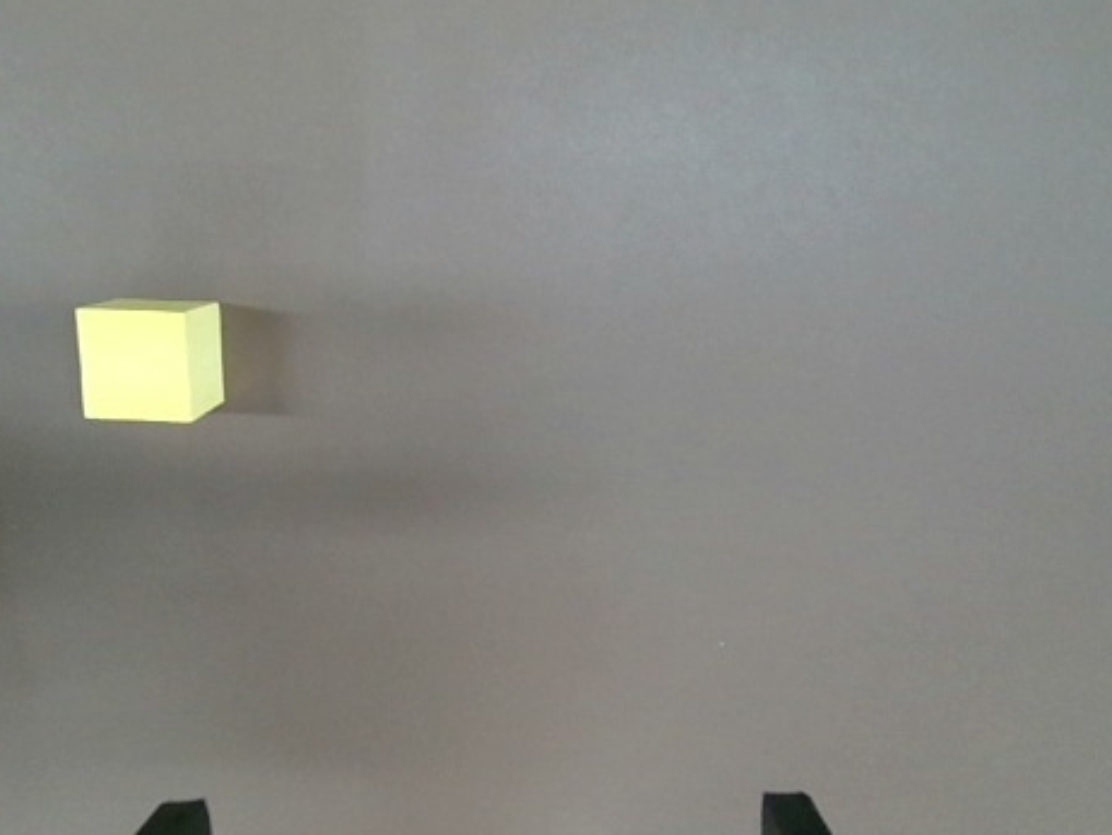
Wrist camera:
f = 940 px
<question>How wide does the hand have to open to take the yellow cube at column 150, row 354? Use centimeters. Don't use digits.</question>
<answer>eight centimetres</answer>
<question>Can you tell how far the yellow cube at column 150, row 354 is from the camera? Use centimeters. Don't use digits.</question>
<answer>fifty-one centimetres</answer>
